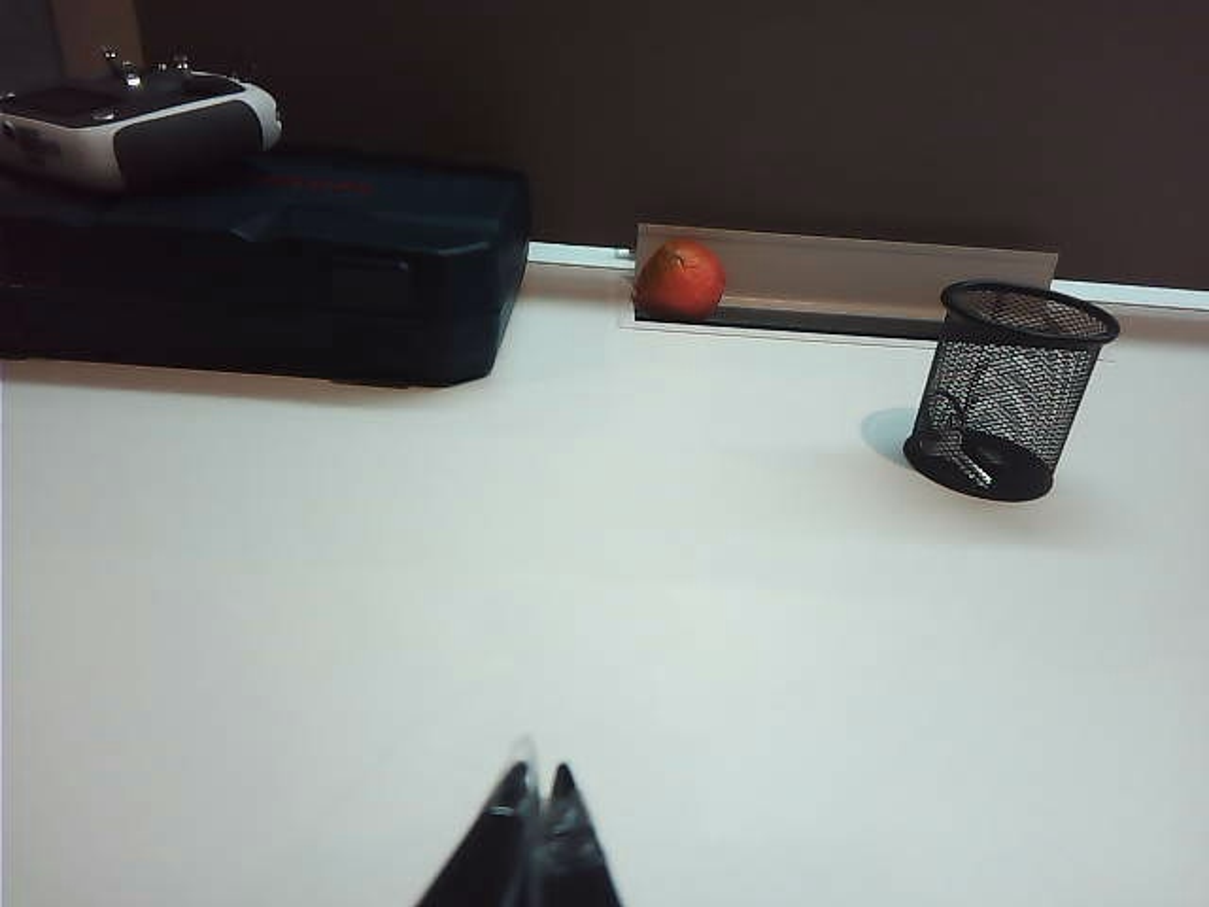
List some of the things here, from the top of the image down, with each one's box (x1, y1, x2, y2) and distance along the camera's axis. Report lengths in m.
white remote controller: [0, 51, 281, 193], 0.514 m
black plastic case: [0, 153, 529, 385], 0.504 m
orange-red round fruit: [635, 238, 725, 319], 0.680 m
black mesh pen holder: [903, 282, 1120, 501], 0.448 m

